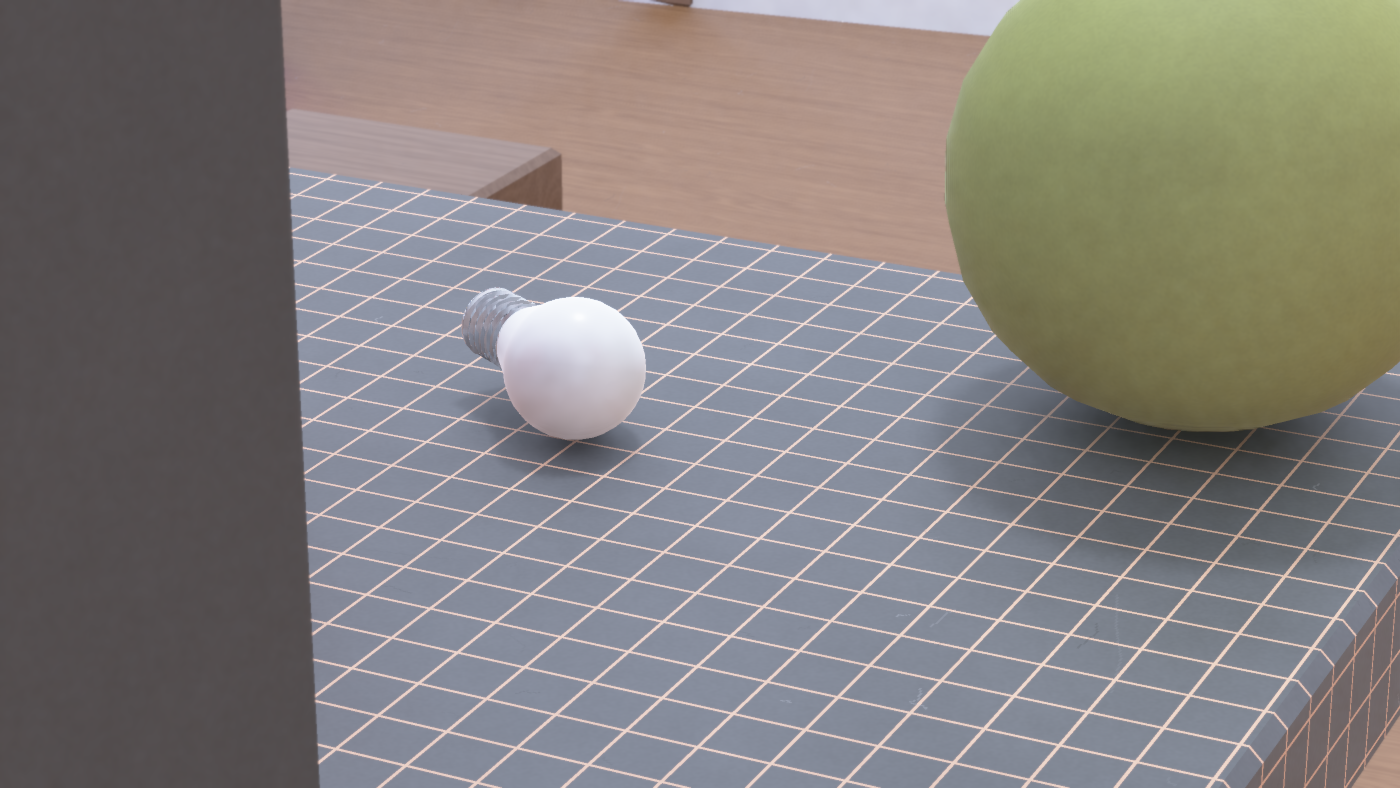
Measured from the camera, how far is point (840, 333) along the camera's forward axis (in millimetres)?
594

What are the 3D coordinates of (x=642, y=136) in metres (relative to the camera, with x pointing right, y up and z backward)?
(-0.049, 0.221, -2.983)

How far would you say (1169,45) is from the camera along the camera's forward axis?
514 mm

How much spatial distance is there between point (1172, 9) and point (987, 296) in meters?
0.054

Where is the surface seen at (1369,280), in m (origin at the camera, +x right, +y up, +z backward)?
(0.100, 0.017, -0.517)

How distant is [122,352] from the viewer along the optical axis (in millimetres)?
245

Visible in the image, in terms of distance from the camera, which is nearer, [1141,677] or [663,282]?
[1141,677]

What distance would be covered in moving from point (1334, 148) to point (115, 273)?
0.300m

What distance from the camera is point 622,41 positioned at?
3.255 m

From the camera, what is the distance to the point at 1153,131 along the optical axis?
51.1cm

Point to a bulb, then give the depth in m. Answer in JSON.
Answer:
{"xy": [559, 360], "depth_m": 0.538}

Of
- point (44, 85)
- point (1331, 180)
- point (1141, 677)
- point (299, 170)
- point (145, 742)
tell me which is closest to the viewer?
point (44, 85)

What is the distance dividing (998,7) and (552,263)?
266.7 centimetres

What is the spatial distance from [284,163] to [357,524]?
0.268 m

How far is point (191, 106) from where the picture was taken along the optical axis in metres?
0.246

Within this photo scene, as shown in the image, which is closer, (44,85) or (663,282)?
(44,85)

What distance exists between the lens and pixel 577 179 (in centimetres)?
287.5

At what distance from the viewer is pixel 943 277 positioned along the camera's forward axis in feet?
2.035
